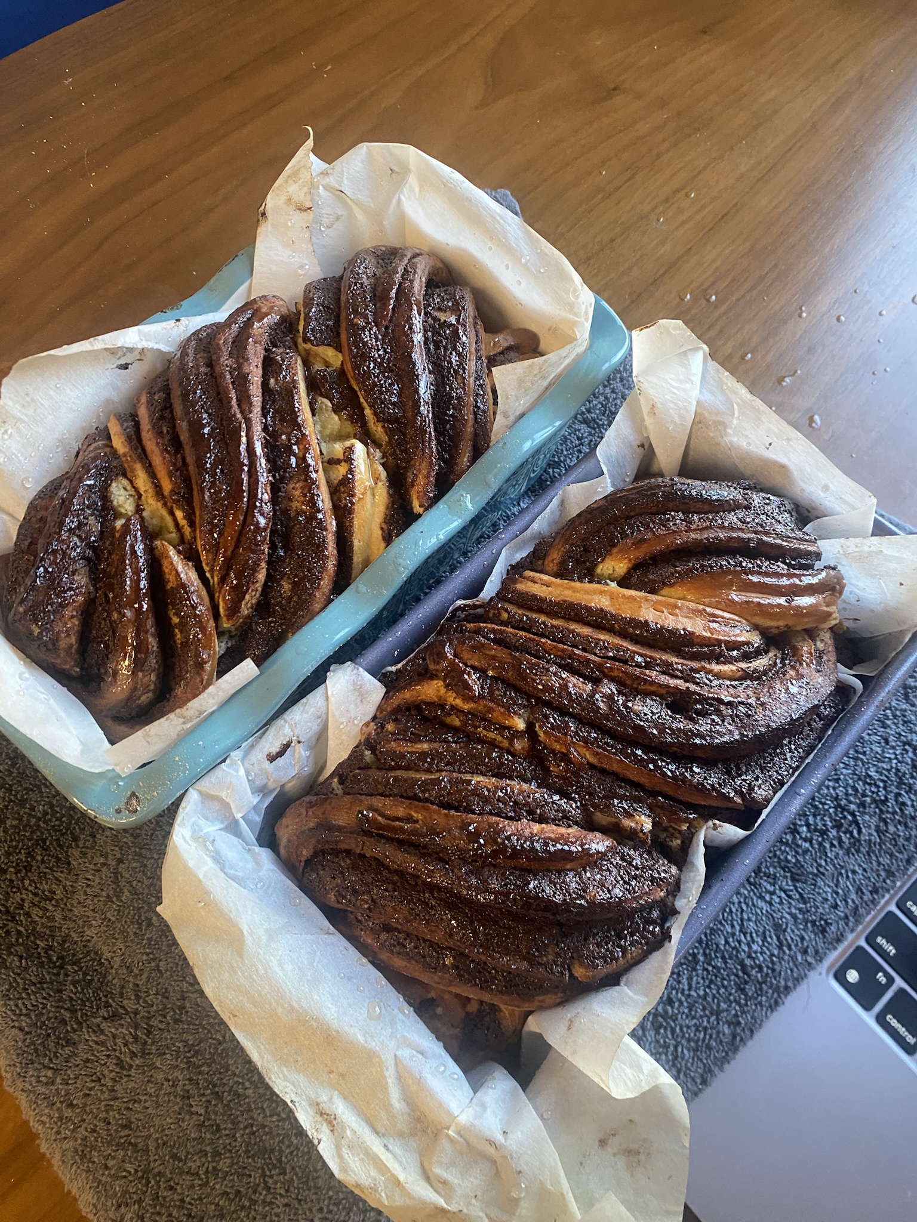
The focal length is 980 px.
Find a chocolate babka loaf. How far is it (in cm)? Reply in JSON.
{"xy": [575, 752], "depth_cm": 32.1}
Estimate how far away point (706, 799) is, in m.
0.321
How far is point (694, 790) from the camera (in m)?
0.320
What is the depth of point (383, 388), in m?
0.384
